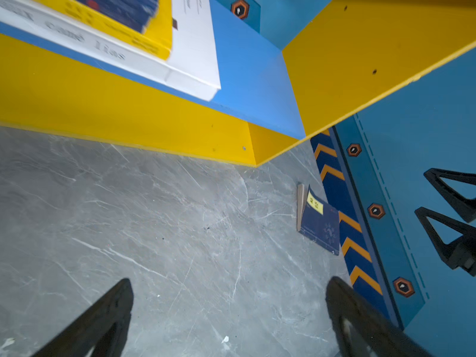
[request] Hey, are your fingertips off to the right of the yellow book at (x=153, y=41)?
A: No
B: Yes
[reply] B
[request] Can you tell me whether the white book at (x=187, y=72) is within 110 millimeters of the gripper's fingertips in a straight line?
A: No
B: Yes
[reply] A
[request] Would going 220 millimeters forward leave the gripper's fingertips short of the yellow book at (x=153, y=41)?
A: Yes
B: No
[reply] B
